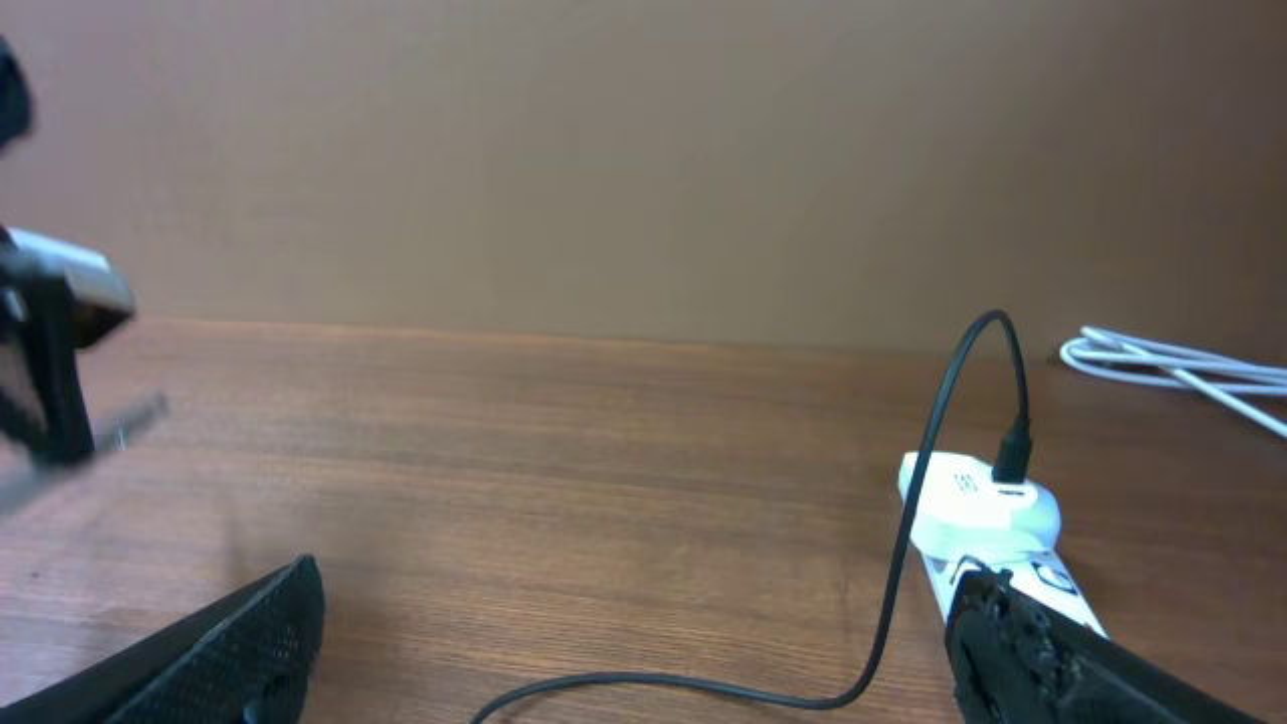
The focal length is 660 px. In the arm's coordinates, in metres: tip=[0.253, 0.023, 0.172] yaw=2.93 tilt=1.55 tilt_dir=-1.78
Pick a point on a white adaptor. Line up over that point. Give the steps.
White adaptor: pixel (986, 521)
Where the gripper would land: below the picture
Error right in the picture: about 0.171 m
Error up in the picture: about 0.183 m
Picture right, in the arm's axes = (cos(yaw), sin(yaw)) = (cos(2.93), sin(2.93)) = (-0.978, 0.210)
Picture up, in the arm's axes = (-sin(yaw), cos(yaw)) = (-0.210, -0.978)
Move = error right * picture right + error up * picture up = 0.171 * (-0.978, 0.210) + 0.183 * (-0.210, -0.978) = (-0.206, -0.143) m
Goal = tip + move = (0.253, 0.023) + (-0.206, -0.143) = (0.047, -0.120) m
Length of the move = sqrt((-0.206)^2 + (-0.143)^2) = 0.251 m
Lined up to begin with (within 0.02 m)? 0.251 >= 0.02, so no
